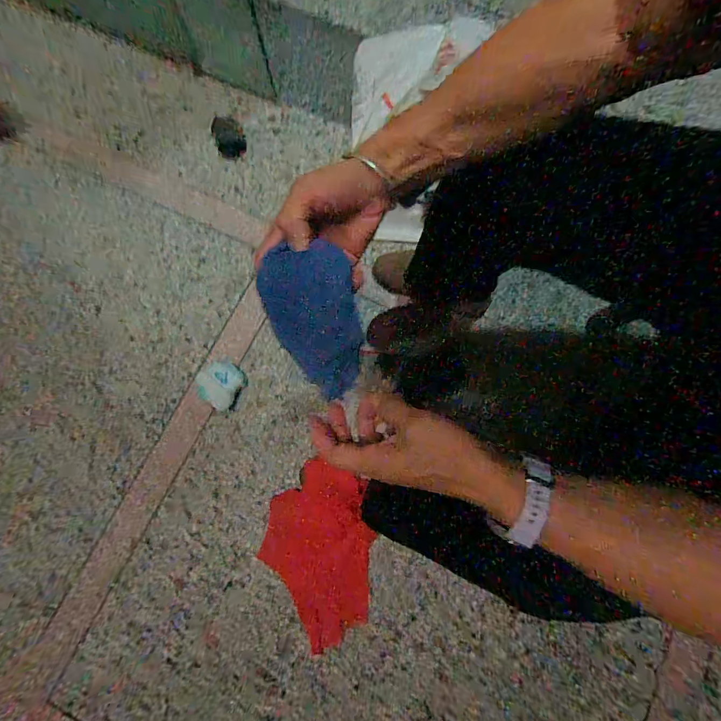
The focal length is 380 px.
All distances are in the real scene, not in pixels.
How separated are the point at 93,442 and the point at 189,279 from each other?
1.241 ft

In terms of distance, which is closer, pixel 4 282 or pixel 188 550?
pixel 188 550

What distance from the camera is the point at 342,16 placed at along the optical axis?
100.8 centimetres

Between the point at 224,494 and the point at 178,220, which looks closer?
the point at 224,494

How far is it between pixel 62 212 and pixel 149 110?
31.6cm

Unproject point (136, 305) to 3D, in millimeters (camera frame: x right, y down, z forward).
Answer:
(-474, -116, 811)

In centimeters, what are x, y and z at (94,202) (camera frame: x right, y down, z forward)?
(-59.4, -35.3, 85.5)

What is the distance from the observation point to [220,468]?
0.743m

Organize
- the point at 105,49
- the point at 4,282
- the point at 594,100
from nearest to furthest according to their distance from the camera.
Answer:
the point at 594,100 < the point at 4,282 < the point at 105,49

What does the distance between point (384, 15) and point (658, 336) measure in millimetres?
1116

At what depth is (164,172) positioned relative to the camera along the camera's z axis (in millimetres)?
881

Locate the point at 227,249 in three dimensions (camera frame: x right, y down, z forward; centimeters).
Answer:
(-29.0, -24.2, 83.7)

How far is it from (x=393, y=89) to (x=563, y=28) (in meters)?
0.667

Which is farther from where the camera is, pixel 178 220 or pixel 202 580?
pixel 178 220

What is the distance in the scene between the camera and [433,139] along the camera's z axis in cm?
31.1

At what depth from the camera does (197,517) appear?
2.380 feet

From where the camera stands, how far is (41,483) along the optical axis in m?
0.729

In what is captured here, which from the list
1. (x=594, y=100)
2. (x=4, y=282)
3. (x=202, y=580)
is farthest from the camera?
(x=4, y=282)

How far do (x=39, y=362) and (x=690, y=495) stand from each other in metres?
1.015

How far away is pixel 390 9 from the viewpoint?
3.153ft

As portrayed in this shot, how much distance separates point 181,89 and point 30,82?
1.040 ft

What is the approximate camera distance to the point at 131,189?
857mm

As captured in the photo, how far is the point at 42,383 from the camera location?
30.26 inches
